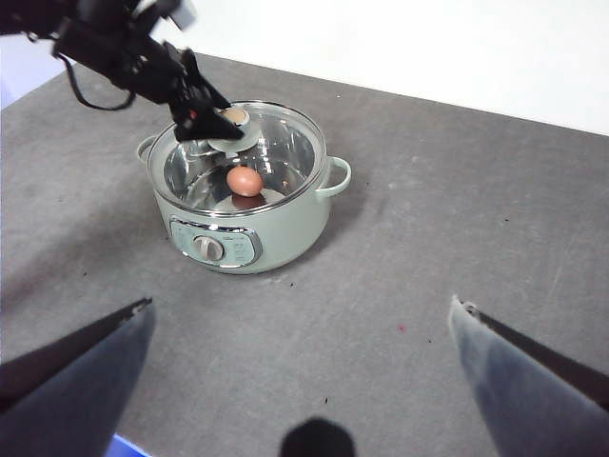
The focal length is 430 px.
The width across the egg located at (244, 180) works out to five centimetres.
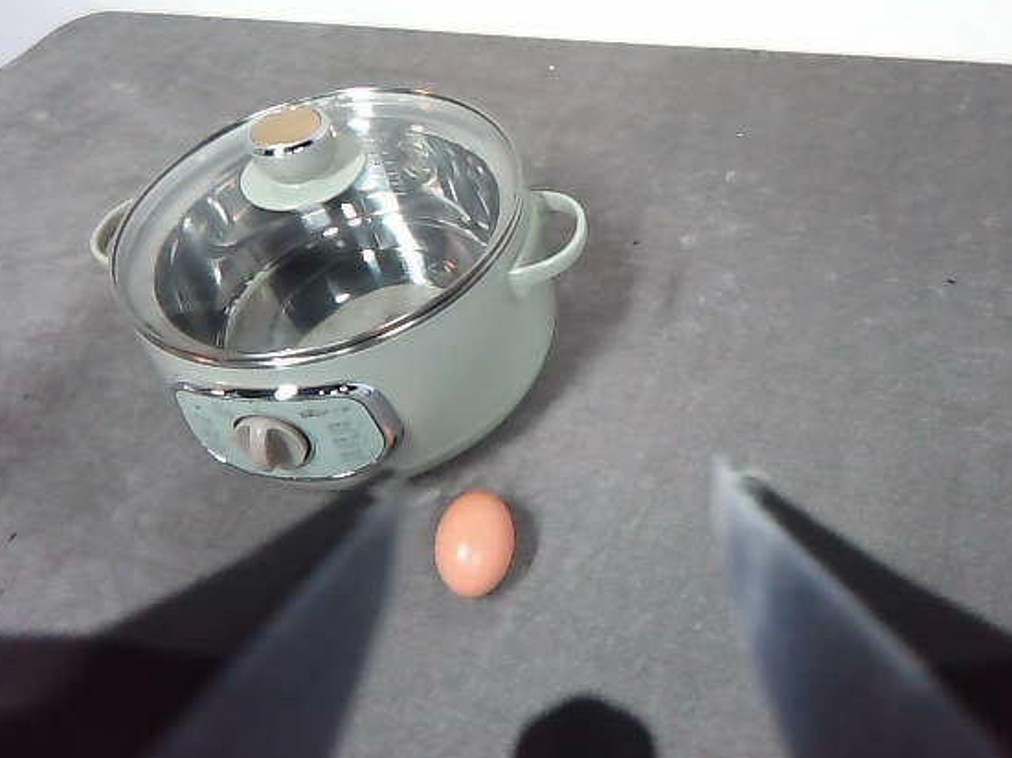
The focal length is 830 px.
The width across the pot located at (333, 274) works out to twenty-two centimetres.
